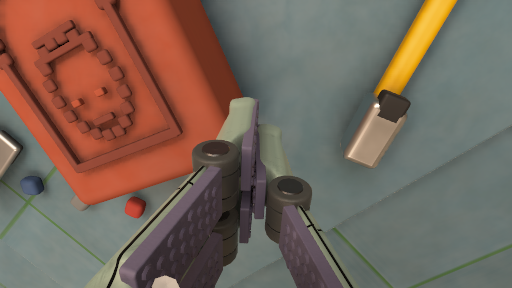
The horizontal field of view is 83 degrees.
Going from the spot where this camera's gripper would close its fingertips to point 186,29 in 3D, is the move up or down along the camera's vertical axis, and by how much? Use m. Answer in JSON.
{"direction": "up", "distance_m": 0.129}

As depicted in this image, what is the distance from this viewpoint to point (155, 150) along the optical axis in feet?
1.158

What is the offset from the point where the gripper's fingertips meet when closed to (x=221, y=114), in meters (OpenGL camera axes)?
(-0.039, 0.039, -0.200)

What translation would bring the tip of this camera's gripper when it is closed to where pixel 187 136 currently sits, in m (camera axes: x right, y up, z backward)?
(-0.079, 0.014, -0.205)

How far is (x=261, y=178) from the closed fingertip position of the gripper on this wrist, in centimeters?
3.2

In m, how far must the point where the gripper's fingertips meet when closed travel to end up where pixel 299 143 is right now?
0.332

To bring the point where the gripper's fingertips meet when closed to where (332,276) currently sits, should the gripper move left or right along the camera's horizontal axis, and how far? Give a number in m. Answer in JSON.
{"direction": "right", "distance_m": 0.019}

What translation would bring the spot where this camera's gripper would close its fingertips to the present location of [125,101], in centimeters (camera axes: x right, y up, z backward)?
(-15.0, 5.4, -20.0)

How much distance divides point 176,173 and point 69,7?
211mm

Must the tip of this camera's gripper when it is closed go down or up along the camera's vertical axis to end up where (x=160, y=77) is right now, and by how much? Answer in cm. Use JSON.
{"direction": "up", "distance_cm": 7.8}

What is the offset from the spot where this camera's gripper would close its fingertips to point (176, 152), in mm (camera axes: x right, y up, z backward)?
(-95, -5, -216)

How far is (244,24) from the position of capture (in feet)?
1.312

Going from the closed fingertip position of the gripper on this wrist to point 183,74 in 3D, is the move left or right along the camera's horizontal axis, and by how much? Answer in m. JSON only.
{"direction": "left", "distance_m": 0.077}

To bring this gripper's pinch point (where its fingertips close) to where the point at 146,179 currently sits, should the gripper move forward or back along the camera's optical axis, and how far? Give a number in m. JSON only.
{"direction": "forward", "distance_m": 0.241}

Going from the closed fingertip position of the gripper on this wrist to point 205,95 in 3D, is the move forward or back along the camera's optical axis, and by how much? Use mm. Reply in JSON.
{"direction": "forward", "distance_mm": 186}

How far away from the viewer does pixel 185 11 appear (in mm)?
324

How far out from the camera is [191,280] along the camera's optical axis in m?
0.080

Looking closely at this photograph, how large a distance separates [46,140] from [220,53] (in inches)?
9.99

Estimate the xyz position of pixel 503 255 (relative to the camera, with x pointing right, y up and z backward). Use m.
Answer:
(0.456, -0.205, -0.532)

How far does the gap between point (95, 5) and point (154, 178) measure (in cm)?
20.4
